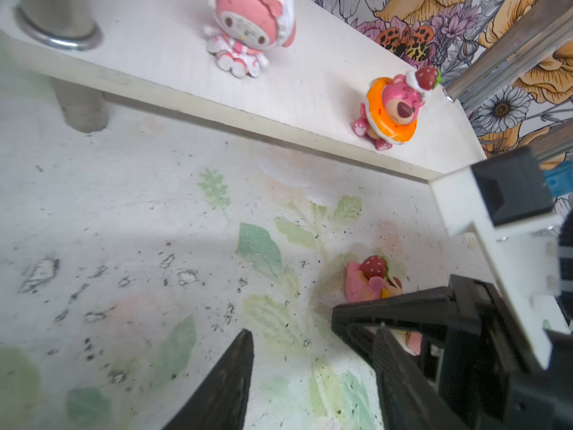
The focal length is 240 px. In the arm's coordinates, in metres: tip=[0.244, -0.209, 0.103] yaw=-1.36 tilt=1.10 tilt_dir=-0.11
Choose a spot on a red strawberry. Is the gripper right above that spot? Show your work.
Red strawberry: at (372, 266)
Where the gripper would land: (240, 354)
Error right in the picture ~ 0.093 m
Error up in the picture ~ 0.060 m
Picture right, in the arm's axes = (cos(yaw), sin(yaw)) = (cos(-1.36), sin(-1.36)) = (0.209, -0.978)
Picture up, in the arm's axes = (-sin(yaw), cos(yaw)) = (0.978, 0.209)
Move = error right * picture right + error up * picture up = 0.093 * (0.209, -0.978) + 0.060 * (0.978, 0.209) = (0.078, -0.078) m
New position = tip + move = (0.244, -0.209) + (0.078, -0.078) = (0.322, -0.287) m
Distance to move = sqrt(0.078**2 + (-0.078)**2) = 0.110 m
Lined up (within 0.02 m)? 0.110 >= 0.02, so no
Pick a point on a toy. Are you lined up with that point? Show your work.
Toy: at (396, 97)
Where the gripper would land: (240, 354)
Error right in the picture ~ 0.064 m
Error up in the picture ~ 0.162 m
Picture right, in the arm's axes = (cos(yaw), sin(yaw)) = (cos(-1.36), sin(-1.36)) = (0.209, -0.978)
Picture up, in the arm's axes = (-sin(yaw), cos(yaw)) = (0.978, 0.209)
Move = error right * picture right + error up * picture up = 0.064 * (0.209, -0.978) + 0.162 * (0.978, 0.209) = (0.172, -0.029) m
New position = tip + move = (0.244, -0.209) + (0.172, -0.029) = (0.416, -0.238) m
Distance to move = sqrt(0.172**2 + (-0.029)**2) = 0.174 m
Lined up (within 0.02 m)? 0.174 >= 0.02, so no
